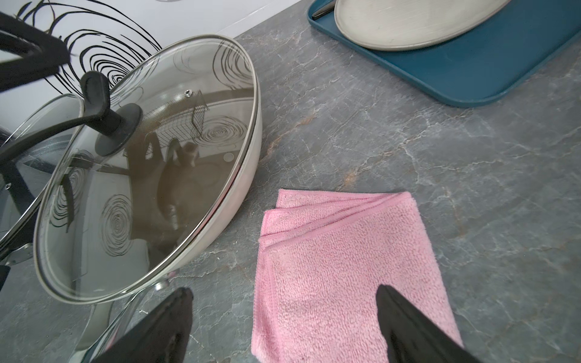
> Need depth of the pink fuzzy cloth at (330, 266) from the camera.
18.7cm.
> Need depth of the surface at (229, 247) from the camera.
24.3cm.
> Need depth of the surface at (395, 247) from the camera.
17.2cm.
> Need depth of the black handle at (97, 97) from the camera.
19.4cm.
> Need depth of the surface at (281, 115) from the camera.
29.5cm.
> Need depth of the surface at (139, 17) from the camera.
42.4cm.
